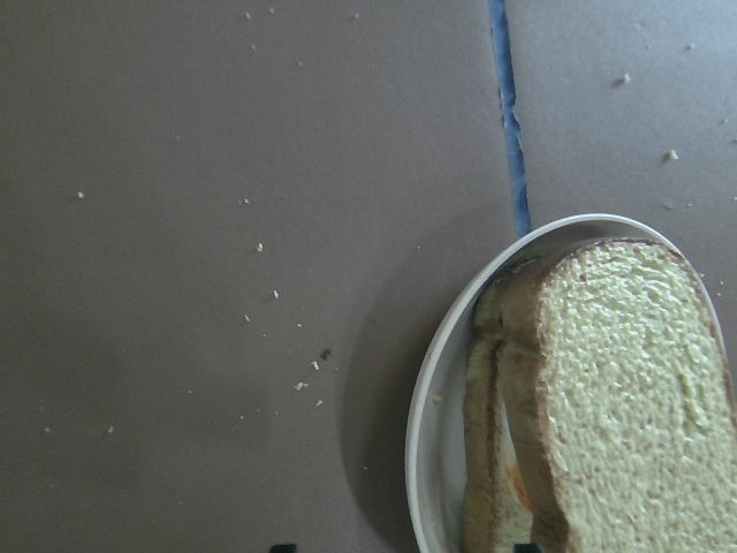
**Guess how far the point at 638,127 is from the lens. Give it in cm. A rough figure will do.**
29 cm

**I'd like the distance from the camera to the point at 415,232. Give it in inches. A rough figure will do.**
9 in

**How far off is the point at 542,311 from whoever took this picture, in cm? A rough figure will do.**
20 cm

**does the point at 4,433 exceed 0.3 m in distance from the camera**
no

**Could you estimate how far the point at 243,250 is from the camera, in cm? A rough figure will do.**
20 cm

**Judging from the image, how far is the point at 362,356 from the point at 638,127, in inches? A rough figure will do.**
8 in

